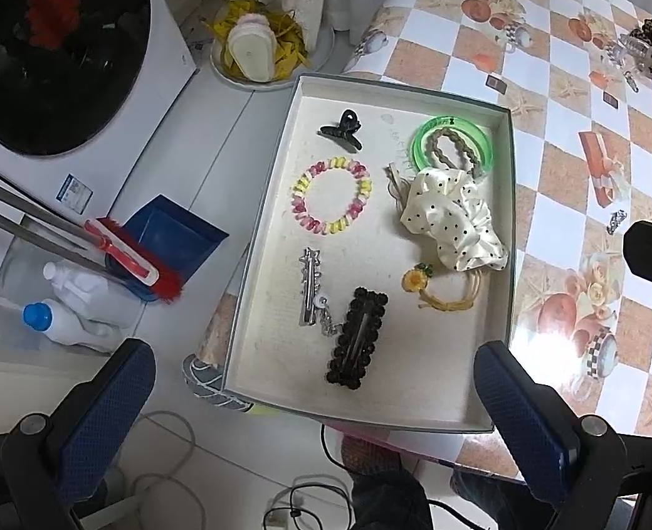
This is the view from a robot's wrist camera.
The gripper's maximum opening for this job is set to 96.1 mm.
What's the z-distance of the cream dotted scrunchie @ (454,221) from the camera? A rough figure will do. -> Roughly 27 cm
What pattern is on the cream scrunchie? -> It has small dark polka dots.
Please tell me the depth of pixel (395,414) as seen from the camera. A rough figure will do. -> Roughly 30 cm
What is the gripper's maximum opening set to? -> 96.1 mm
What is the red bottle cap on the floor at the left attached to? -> The cap is blue, not red; it's on a white bottle.
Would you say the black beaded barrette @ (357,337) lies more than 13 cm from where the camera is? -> Yes
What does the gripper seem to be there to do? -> It seems to be there to pick up or sort hair accessories.
